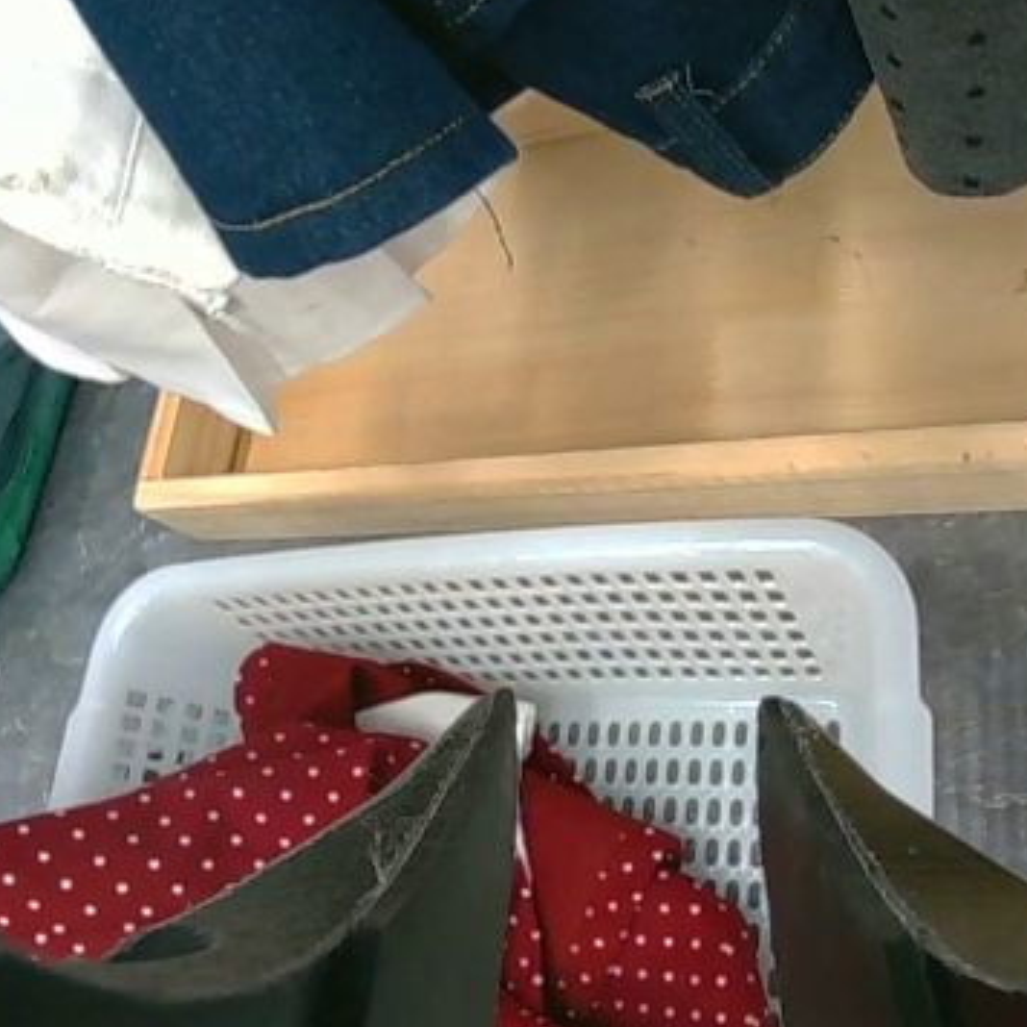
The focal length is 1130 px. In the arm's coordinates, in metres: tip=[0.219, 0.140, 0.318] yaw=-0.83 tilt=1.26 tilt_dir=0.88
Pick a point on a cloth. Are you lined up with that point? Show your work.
Cloth: pixel (633, 1019)
Where the gripper would land, going straight down: (982, 897)
Offset right in the picture: about -0.129 m
Offset up in the picture: about -0.040 m
Picture right, in the arm's axes = (cos(yaw), sin(yaw)) = (cos(-0.83), sin(-0.83)) = (0.675, -0.738)
Picture up, in the arm's axes = (-sin(yaw), cos(yaw)) = (0.738, 0.675)
Move = offset right * picture right + offset up * picture up = -0.129 * (0.675, -0.738) + (-0.040) * (0.738, 0.675) = (-0.117, 0.068) m
New position = tip + move = (0.219, 0.140) + (-0.117, 0.068) = (0.102, 0.208) m
Distance to move = sqrt((-0.117)^2 + 0.068^2) = 0.135 m
Lined up (within 0.02 m)? 0.135 >= 0.02, so no
